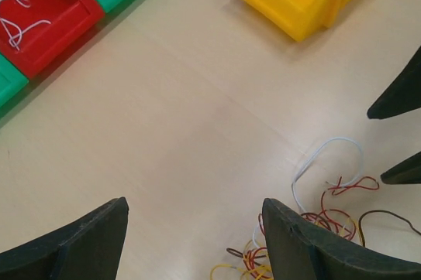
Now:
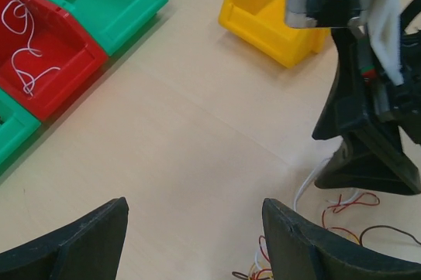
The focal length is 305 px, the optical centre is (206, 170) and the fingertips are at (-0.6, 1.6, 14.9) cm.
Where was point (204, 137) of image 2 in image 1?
[204, 109]
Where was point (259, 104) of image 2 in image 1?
[264, 77]
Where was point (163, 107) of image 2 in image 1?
[162, 74]
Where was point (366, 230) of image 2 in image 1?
[364, 214]
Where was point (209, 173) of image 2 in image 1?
[208, 148]
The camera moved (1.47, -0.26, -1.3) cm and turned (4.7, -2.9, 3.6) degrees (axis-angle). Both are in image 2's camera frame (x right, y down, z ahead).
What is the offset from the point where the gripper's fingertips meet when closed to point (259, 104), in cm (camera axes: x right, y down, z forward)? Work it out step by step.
Same point in image 1: (264, 77)
Lens distortion: small
Corrected for the turn = (264, 77) rotated by (-4.7, 2.9, -3.6) degrees = (274, 99)
Parallax in x = 274 - 259 = 15 px
Pixels from centre = 274 - 206 = 68 px
Depth = (focal length · move right - pixels from centre · move ahead) / parallax = (305 · 1.47 - 68 · (-1.3)) / 15 = (448.35 - (-88.4)) / 15 = 536.75 / 15 = 35.8 cm
Right of the camera ≈ 6.3 cm
Down from the camera ≈ -7.9 cm
From the fingertips = (right, down, depth) - fingertips = (6.3, -7.9, 35.8) - (-0.6, 1.6, 14.9) = (6.9, -9.5, 20.9) cm
Between the fingers? no
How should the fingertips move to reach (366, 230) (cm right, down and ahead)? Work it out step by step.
Same point in image 1: (364, 214)
Lens distortion: small
Corrected for the turn = (364, 214) rotated by (-4.7, 2.9, -3.6) degrees = (390, 231)
Parallax in x = 390 - 366 = 24 px
Pixels from centre = 390 - 206 = 184 px
Depth = (focal length · move right - pixels from centre · move ahead) / parallax = (305 · 1.47 - 184 · (-1.3)) / 24 = (448.35 - (-239.2)) / 24 = 687.55 / 24 = 28.6 cm
Right of the camera ≈ 15.2 cm
Down from the camera ≈ 5.7 cm
From the fingertips = (right, down, depth) - fingertips = (15.2, 5.7, 28.6) - (-0.6, 1.6, 14.9) = (15.8, 4.1, 13.7) cm
Between the fingers? no
